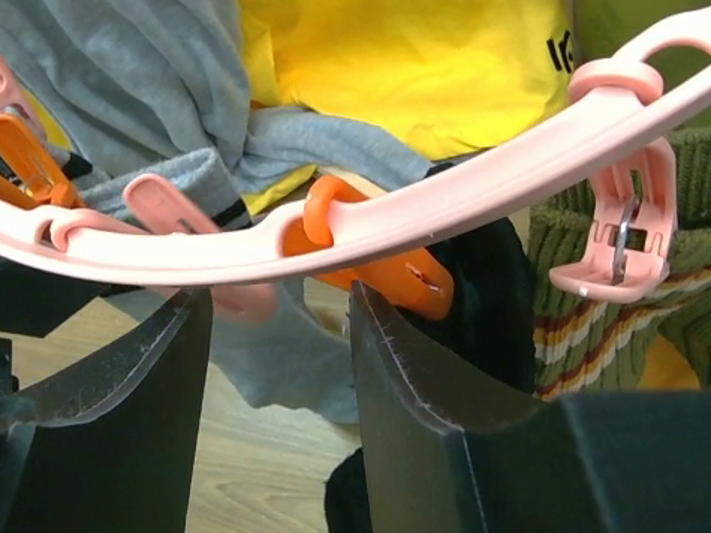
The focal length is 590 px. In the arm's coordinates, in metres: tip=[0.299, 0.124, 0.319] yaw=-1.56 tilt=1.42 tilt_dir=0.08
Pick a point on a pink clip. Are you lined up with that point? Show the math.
Pink clip: pixel (163, 210)
Going straight down, the gripper lands at: (278, 294)
Error right in the picture ≈ -0.018 m
Error up in the picture ≈ 0.015 m
Picture right, in the arm's axes = (cos(yaw), sin(yaw)) = (cos(-1.56), sin(-1.56)) = (0.011, -1.000)
Picture up, in the arm's axes = (-sin(yaw), cos(yaw)) = (1.000, 0.011)
Move = error right * picture right + error up * picture up = -0.018 * (0.011, -1.000) + 0.015 * (1.000, 0.011) = (0.015, 0.018) m
Goal = tip + move = (0.299, 0.124) + (0.015, 0.018) = (0.314, 0.142) m
Length of the move = sqrt(0.015^2 + 0.018^2) = 0.023 m
Lined up (within 0.02 m)? 0.023 >= 0.02, so no
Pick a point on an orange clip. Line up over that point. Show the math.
Orange clip: pixel (9, 135)
Going straight down, the gripper lands at: (278, 294)
Error right in the picture ≈ -0.075 m
Error up in the picture ≈ 0.054 m
Picture right, in the arm's axes = (cos(yaw), sin(yaw)) = (cos(-1.56), sin(-1.56)) = (0.011, -1.000)
Picture up, in the arm's axes = (-sin(yaw), cos(yaw)) = (1.000, 0.011)
Move = error right * picture right + error up * picture up = -0.075 * (0.011, -1.000) + 0.054 * (1.000, 0.011) = (0.053, 0.076) m
Goal = tip + move = (0.299, 0.124) + (0.053, 0.076) = (0.352, 0.200) m
Length of the move = sqrt(0.053^2 + 0.076^2) = 0.093 m
Lined up already (within 0.02 m)? 0.093 >= 0.02, so no
